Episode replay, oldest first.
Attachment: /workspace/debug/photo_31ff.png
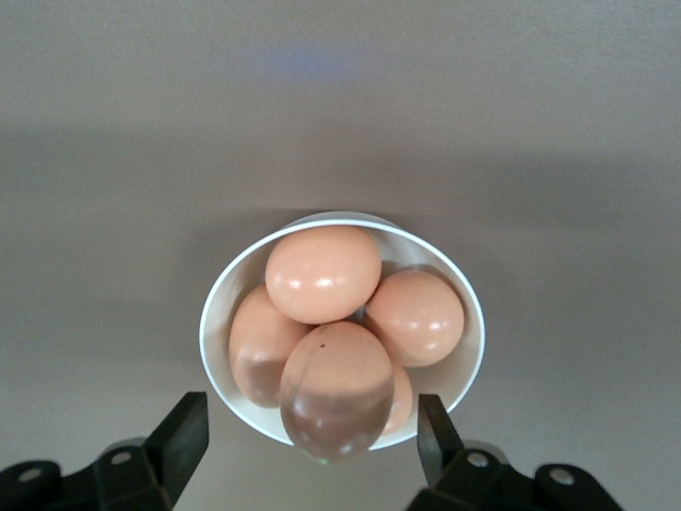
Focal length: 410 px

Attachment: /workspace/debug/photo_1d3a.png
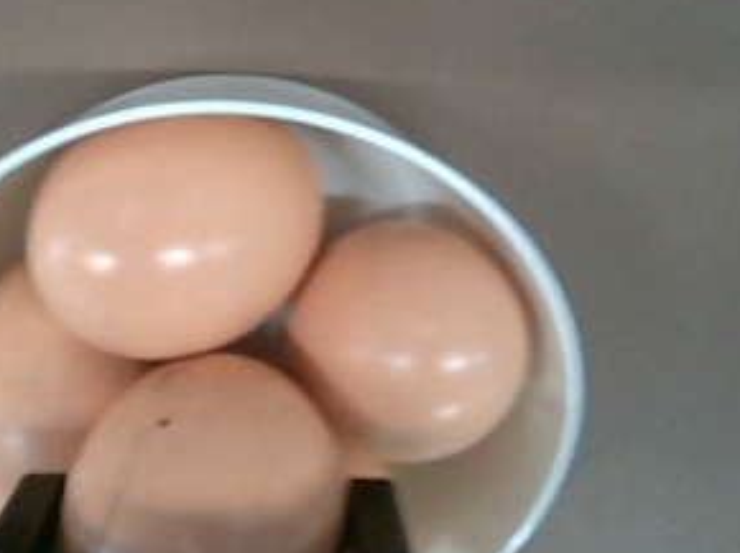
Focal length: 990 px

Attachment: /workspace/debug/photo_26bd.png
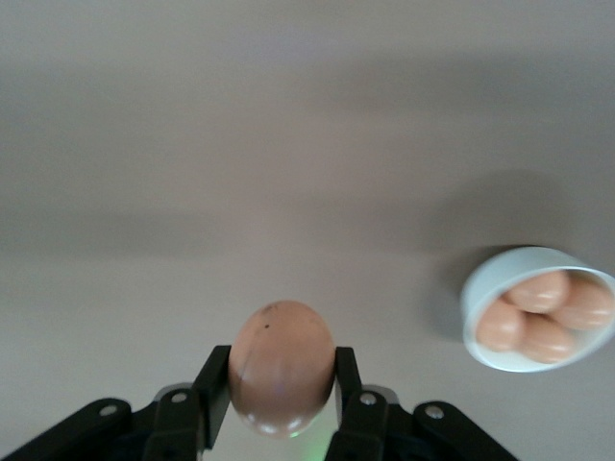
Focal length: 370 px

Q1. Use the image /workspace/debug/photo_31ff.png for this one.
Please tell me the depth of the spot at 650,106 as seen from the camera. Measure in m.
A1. Estimated at 0.178m.

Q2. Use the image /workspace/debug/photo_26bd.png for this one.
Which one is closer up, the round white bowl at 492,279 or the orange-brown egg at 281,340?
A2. That would be the orange-brown egg.

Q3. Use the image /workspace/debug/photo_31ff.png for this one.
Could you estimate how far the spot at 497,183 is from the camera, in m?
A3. Close to 0.191m.

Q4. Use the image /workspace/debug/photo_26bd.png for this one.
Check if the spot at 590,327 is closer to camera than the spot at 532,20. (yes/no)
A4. no

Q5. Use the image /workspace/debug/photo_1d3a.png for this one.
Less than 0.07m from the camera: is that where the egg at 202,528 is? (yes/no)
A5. no

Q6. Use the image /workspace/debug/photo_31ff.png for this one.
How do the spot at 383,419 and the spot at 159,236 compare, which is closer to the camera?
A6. I'd say the spot at 383,419.

